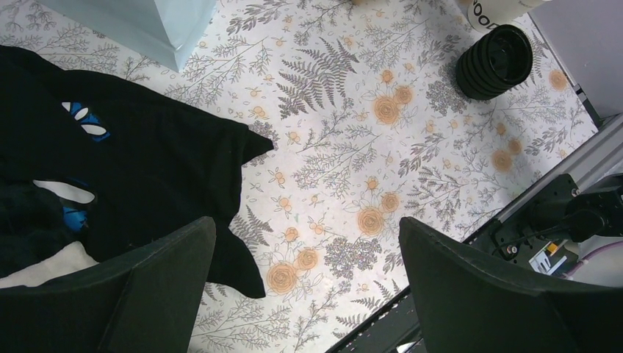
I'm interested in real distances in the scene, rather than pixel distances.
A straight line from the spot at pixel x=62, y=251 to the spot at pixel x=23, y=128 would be 121 mm long.
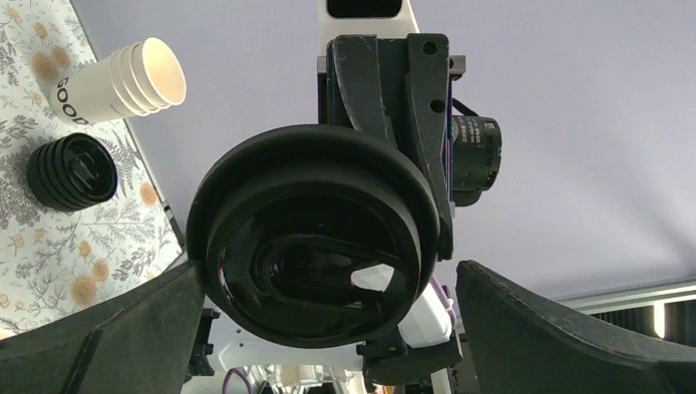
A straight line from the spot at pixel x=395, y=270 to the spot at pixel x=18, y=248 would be 517 mm long.
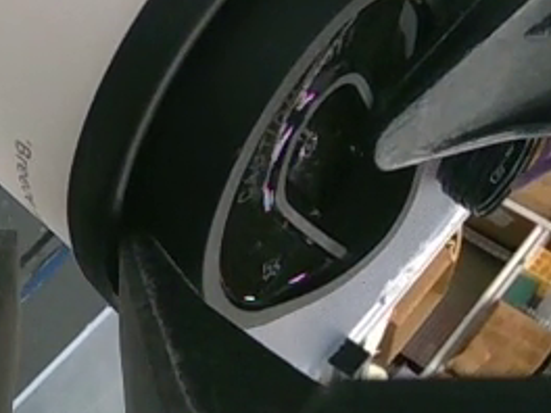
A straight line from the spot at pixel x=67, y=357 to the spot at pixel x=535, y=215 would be 4276 mm long.
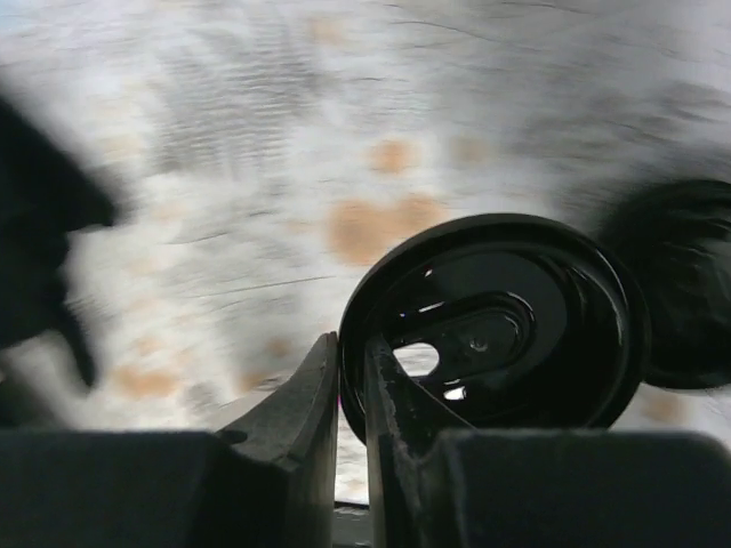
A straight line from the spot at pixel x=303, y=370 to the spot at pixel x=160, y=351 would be 363 mm long.
